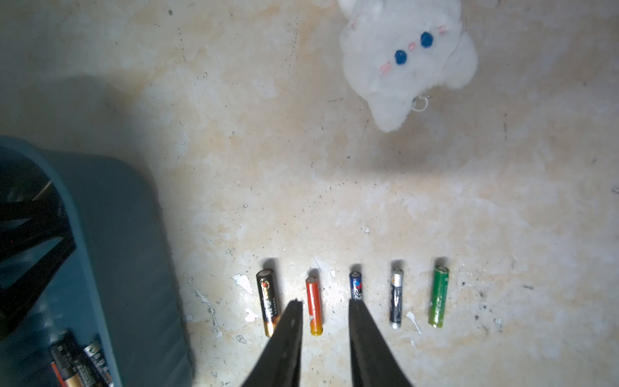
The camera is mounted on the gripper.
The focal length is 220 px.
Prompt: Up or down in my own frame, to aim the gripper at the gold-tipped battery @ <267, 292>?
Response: down

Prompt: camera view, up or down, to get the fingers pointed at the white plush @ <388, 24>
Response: up

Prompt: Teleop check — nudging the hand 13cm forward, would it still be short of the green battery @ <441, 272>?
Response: nope

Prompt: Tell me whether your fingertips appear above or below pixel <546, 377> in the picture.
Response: above

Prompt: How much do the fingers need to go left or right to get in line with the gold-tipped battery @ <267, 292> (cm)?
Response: left by 4.2

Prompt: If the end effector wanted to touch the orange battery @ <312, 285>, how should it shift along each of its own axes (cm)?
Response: left by 0.7, down by 5.1 and forward by 6.0

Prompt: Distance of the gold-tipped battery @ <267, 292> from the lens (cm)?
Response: 17.0

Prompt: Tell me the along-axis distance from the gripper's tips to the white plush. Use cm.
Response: 8.1

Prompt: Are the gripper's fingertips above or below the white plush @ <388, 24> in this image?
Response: below

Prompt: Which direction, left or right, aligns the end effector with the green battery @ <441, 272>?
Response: right

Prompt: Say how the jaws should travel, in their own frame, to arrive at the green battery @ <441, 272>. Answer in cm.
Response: right by 8.8, down by 3.4 and forward by 5.7

